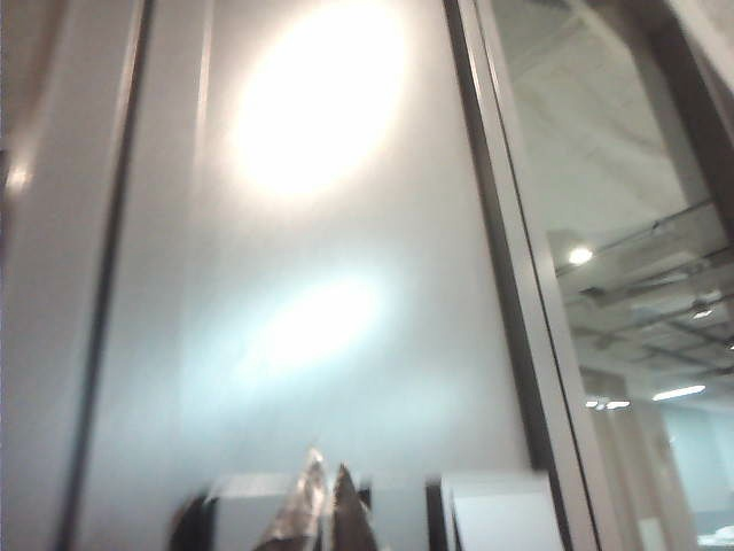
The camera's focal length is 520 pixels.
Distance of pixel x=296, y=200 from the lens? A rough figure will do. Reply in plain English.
The camera is 255 millimeters from pixel x=296, y=200.
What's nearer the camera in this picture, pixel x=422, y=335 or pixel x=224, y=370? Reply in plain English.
Pixel x=224, y=370 is closest.
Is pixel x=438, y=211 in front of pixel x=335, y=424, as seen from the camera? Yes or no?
no
